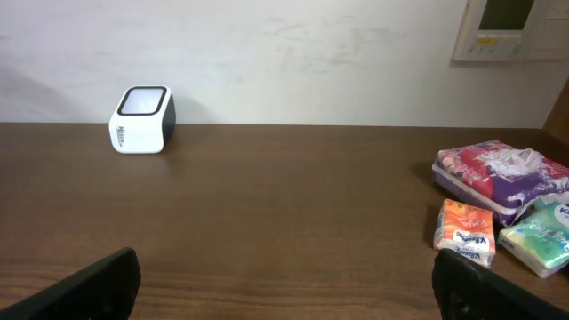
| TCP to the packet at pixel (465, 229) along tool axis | 19.0 centimetres. |
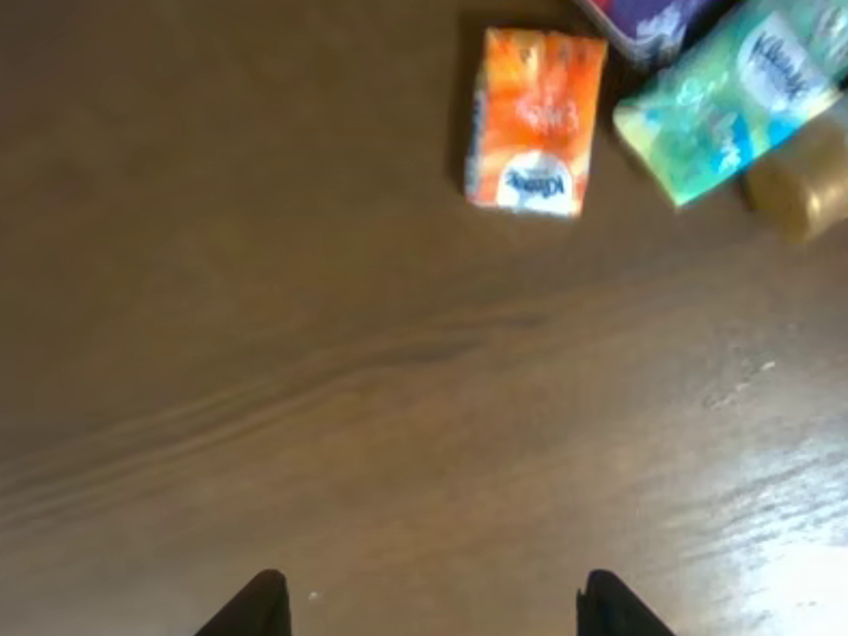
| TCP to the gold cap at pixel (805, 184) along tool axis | 22.3 centimetres. |
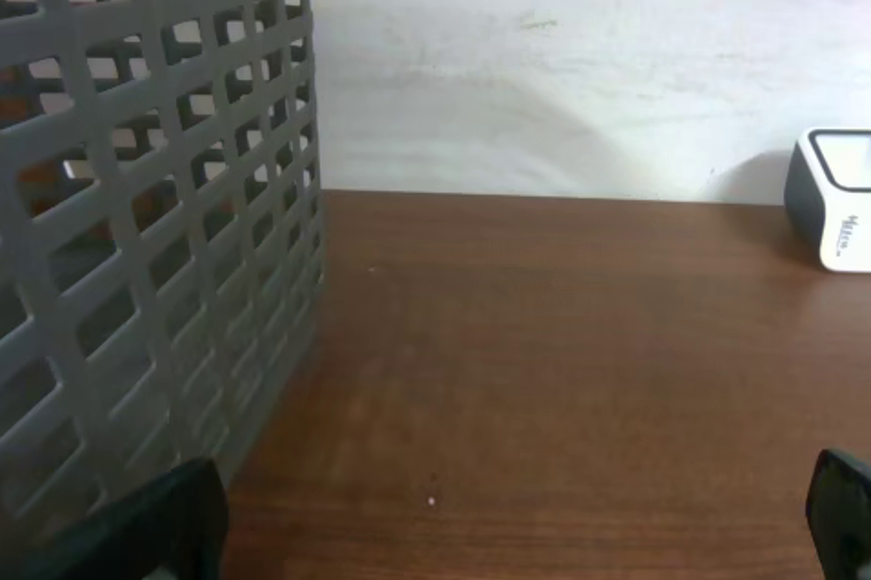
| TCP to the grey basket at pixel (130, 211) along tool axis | 10.3 centimetres. |
